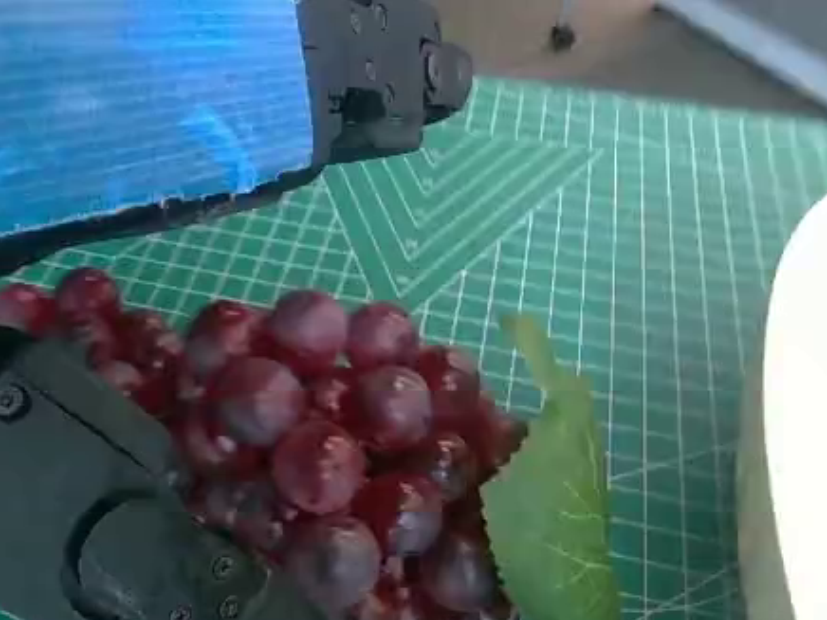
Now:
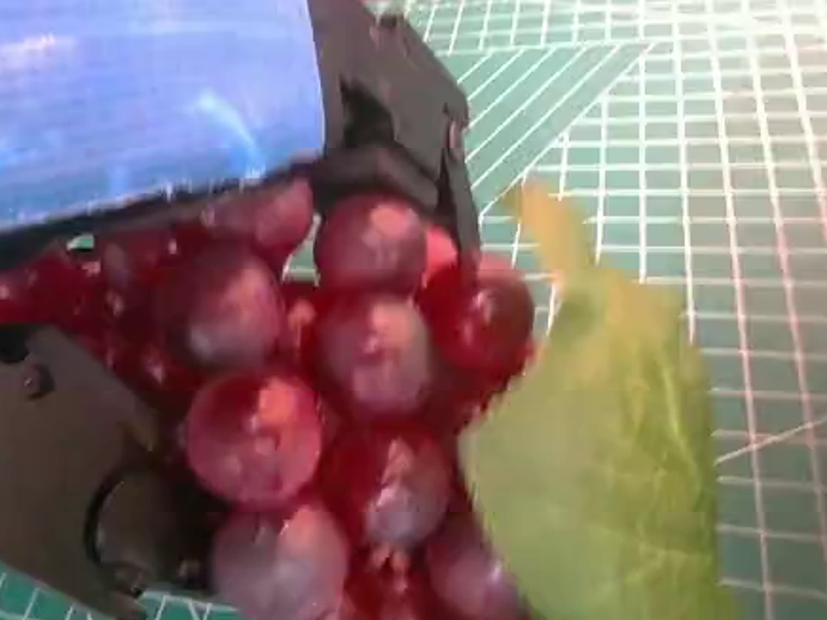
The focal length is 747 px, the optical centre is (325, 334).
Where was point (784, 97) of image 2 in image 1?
[686, 216]
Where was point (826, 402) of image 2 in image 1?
[692, 445]
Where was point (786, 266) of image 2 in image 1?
[676, 345]
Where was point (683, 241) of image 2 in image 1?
[609, 315]
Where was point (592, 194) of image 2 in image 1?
[546, 267]
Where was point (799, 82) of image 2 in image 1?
[698, 206]
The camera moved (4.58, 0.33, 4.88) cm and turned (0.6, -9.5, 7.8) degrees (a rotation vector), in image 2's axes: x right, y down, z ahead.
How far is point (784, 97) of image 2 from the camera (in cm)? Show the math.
Match in image 1: (686, 216)
Lens distortion: small
Without the rotation = (686, 216) rotated by (-0.6, 9.5, -7.8) degrees = (831, 151)
Shift in y = 151 - 97 = 54 px
Pixels from centre = 151 - 334 = -183 px
Depth = (focal length × move down - pixels from centre × move ahead) / shift = (747 × 0.33 - (-183) × 4.88) / 54 = (246.51 - (-893.04)) / 54 = 1139.55 / 54 = 21.1 cm
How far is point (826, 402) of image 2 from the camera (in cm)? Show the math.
Match in image 1: (692, 445)
Lens distortion: small
Without the rotation = (692, 445) rotated by (-0.6, 9.5, -7.8) degrees = (876, 400)
Shift in x = 876 - 826 = 50 px
Pixels from centre = 876 - 325 = 551 px
Depth = (focal length × move right - pixels from centre × move ahead) / shift = (747 × 4.58 - 551 × 4.88) / 50 = (3421.26 - 2688.88) / 50 = 732.38 / 50 = 14.6 cm
